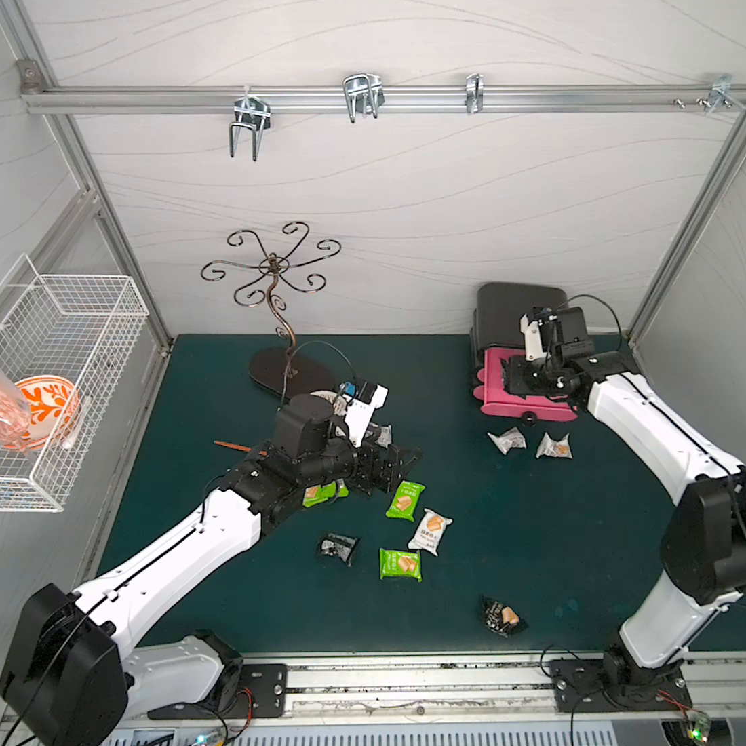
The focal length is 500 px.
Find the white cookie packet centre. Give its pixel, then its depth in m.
(428, 535), 0.899 m
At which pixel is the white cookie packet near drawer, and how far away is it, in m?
(513, 437), 1.020 m
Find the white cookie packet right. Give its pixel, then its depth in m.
(560, 447), 1.007 m
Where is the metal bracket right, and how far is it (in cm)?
(723, 83), 78.3 cm
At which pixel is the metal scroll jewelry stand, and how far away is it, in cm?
(289, 369), 114.5 cm
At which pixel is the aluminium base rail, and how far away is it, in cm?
(422, 696), 75.2 cm
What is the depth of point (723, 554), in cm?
47.5
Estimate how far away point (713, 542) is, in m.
0.470
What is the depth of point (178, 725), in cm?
72.2
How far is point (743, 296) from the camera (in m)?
0.921
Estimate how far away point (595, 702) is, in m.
0.738
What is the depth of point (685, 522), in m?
0.488
